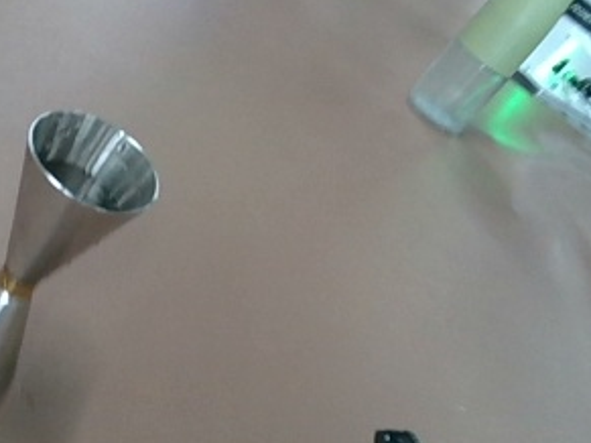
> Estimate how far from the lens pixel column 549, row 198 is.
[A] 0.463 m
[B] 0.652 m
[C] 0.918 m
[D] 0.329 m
[C] 0.918 m
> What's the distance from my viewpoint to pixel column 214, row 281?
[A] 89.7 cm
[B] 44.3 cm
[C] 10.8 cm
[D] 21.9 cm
[B] 44.3 cm
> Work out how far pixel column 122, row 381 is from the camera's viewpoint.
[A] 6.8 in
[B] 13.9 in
[B] 13.9 in
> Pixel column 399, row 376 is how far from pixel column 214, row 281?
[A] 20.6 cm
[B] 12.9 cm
[B] 12.9 cm
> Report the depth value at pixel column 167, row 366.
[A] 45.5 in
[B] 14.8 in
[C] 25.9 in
[B] 14.8 in
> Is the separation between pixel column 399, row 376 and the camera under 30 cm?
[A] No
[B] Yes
[A] No
